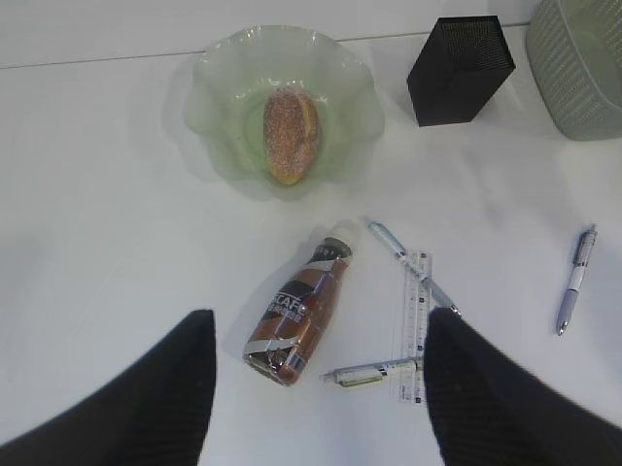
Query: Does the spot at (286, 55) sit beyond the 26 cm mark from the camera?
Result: yes
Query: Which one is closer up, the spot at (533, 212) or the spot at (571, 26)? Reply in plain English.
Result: Going with the spot at (533, 212).
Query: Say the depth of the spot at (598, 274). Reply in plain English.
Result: Roughly 56.0 cm from the viewpoint.
